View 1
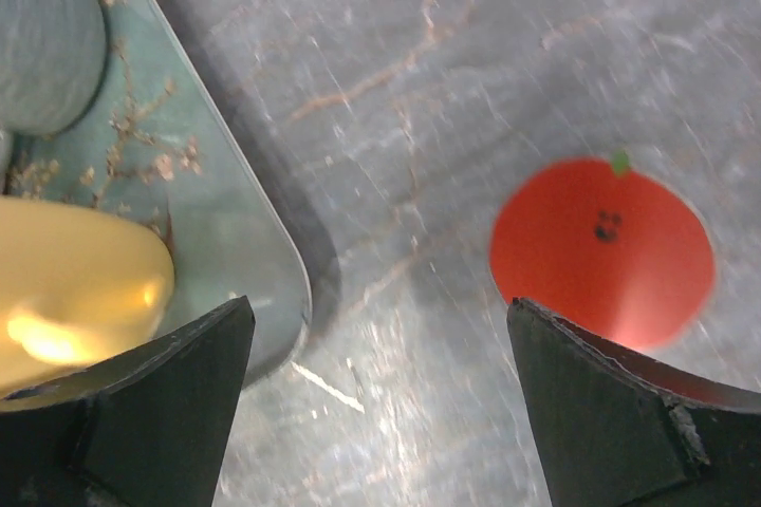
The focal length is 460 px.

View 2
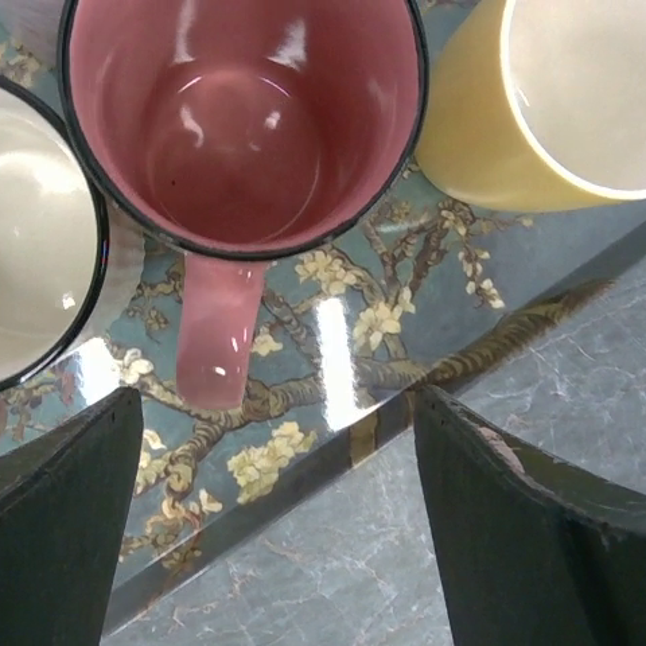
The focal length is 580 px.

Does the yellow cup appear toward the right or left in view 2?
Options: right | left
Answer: right
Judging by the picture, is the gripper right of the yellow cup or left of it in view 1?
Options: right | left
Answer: right
